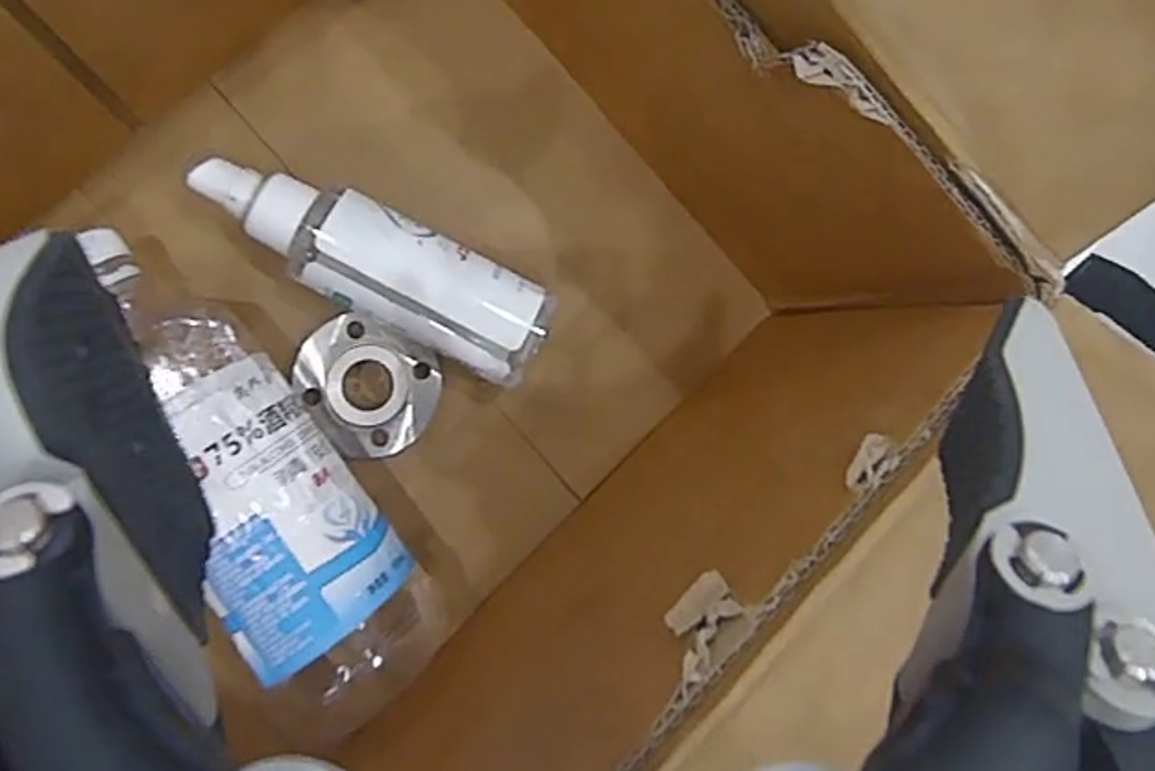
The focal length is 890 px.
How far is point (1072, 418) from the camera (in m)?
0.098
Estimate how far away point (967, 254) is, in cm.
24.1
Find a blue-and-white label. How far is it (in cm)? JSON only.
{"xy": [307, 555], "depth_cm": 27.2}
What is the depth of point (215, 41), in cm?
31.7
